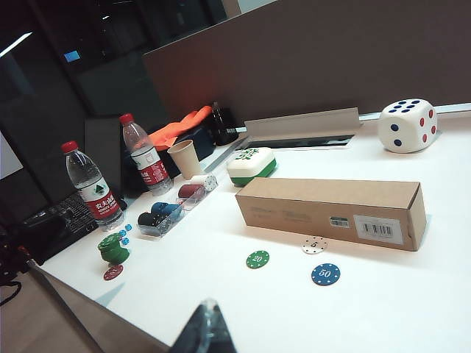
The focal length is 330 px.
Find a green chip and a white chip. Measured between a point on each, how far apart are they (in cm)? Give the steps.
Green chip: pixel (257, 259), depth ≈ 52.5 cm
White chip: pixel (314, 244), depth ≈ 50.9 cm
Gap across the image ≈ 8.9 cm
Depth gap = 52.5 − 50.9 = 1.6 cm
Total distance = √(gap across the image² + depth gap²) = √(8.9² + 1.6²) = 9.0 cm
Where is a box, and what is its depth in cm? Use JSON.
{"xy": [381, 213], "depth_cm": 43.4}
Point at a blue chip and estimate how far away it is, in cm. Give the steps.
Location: (326, 273)
Opposite edges: (312, 279), (338, 270)
Size in the image = √((338 − 312)² + (279 − 270)²) = 28 px
Actual size ≈ 3.7 cm
Distance = focal length × actual size ÷ size in the image = 330 × 3.7 ÷ 28 = 43.6 cm
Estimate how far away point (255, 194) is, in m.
0.577
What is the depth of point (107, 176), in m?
0.910
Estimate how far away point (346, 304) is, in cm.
39.9
